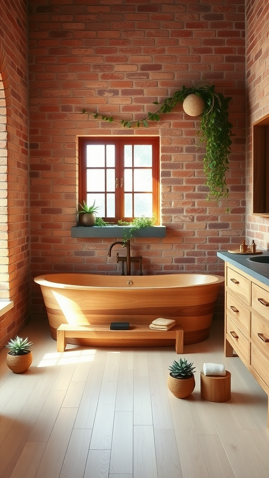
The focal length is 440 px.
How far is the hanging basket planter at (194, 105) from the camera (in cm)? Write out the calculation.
Opposite edges: (193, 94), (193, 117)
True size ≈ 24.0 cm
Size in the image = 117 - 94 = 23 px
Depth = focal length × true size / size in the image = 440 × 24.0 / 23 = 459.1 cm
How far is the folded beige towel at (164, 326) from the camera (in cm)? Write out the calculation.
Opposite edges: (151, 323), (174, 326)
True size ≈ 20.2 cm
Size in the image = √((174 - 151)² + (326 - 323)²) = 23 px
Depth = focal length × true size / size in the image = 440 × 20.2 / 23 = 386.4 cm
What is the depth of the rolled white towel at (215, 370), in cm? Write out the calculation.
Opposite edges: (202, 369), (225, 369)
True size ≈ 15.1 cm
Size in the image = 225 - 202 = 23 px
Depth = focal length × true size / size in the image = 440 × 15.1 / 23 = 288.9 cm
